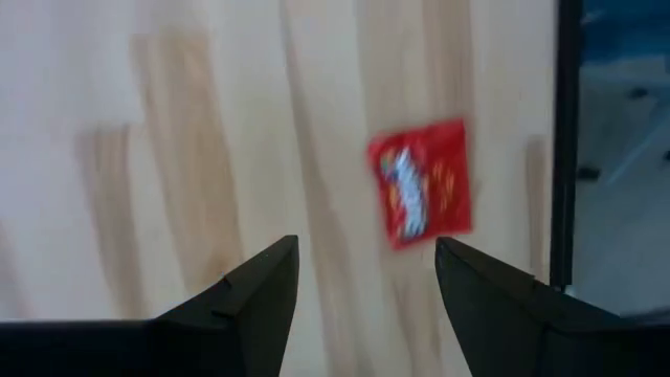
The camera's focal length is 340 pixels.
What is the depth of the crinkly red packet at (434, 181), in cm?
24.6
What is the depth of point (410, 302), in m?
0.259
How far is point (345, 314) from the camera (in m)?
0.251
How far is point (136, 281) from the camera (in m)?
0.219
